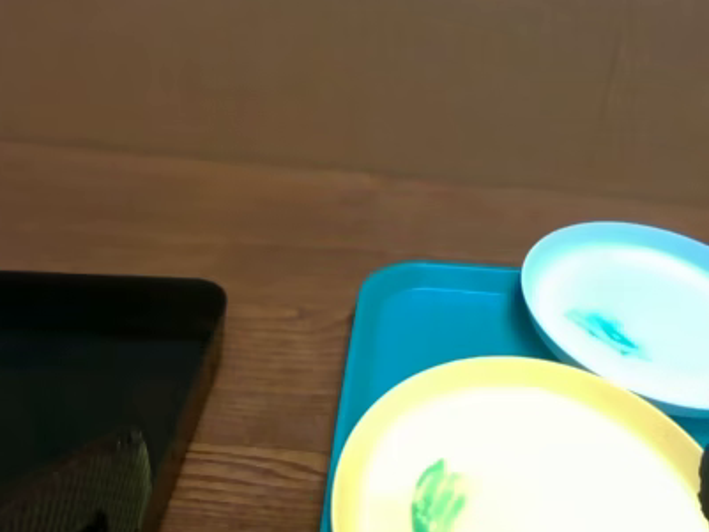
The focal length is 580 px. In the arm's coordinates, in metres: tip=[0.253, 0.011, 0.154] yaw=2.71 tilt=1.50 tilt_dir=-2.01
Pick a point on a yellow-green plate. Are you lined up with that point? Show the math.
Yellow-green plate: at (533, 463)
Where the gripper would land if lowered straight down: below the image
Error right in the image ≈ 0.070 m
Error up in the image ≈ 0.137 m
Image right, in the arm's axes = (cos(yaw), sin(yaw)) = (cos(2.71), sin(2.71)) = (-0.908, 0.418)
Image up, in the arm's axes = (-sin(yaw), cos(yaw)) = (-0.418, -0.908)
Move = error right × image right + error up × image up = 0.070 × (-0.908, 0.418) + 0.137 × (-0.418, -0.908) = (-0.121, -0.095) m
Target = tip + move = (0.253, 0.011) + (-0.121, -0.095) = (0.132, -0.084) m
Length of the move = √((-0.121)² + (-0.095)²) = 0.154 m
Lined up (within 0.02 m)? 0.154 ≥ 0.02, so no
